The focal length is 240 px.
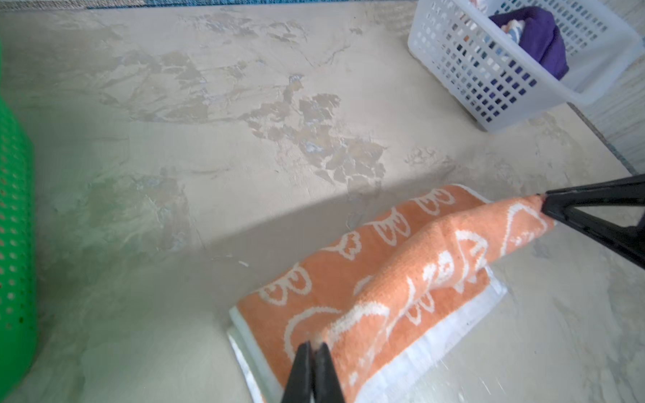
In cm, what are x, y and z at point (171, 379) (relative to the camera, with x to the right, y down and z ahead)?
(-10.6, 11.6, 16.9)

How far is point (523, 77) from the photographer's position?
0.947 ft

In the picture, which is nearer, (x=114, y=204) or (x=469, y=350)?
(x=114, y=204)

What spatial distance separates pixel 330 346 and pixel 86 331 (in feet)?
0.58

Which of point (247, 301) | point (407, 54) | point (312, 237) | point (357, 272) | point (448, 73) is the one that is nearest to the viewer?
point (247, 301)

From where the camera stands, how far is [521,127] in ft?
1.34

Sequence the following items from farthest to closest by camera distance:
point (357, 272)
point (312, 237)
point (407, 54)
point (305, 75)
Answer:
1. point (407, 54)
2. point (305, 75)
3. point (312, 237)
4. point (357, 272)

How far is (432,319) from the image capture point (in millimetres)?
230

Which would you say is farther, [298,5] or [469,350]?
[298,5]

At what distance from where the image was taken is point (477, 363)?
0.772 ft

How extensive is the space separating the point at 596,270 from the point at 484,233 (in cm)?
26.6

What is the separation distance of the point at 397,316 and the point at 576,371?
261mm

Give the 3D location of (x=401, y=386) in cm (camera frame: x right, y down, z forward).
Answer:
(6.5, 14.4, 20.9)

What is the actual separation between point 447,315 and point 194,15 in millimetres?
444

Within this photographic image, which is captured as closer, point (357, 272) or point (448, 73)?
point (357, 272)

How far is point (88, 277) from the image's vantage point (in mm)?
176

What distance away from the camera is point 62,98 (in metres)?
0.22

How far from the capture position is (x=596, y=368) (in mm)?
270

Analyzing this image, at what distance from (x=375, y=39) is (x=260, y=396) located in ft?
1.50

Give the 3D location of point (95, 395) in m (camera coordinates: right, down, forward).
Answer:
(-0.148, 0.118, 0.155)

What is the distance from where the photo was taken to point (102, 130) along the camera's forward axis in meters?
0.22

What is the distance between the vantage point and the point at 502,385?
9.23 inches

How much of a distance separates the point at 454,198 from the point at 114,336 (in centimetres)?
31.8
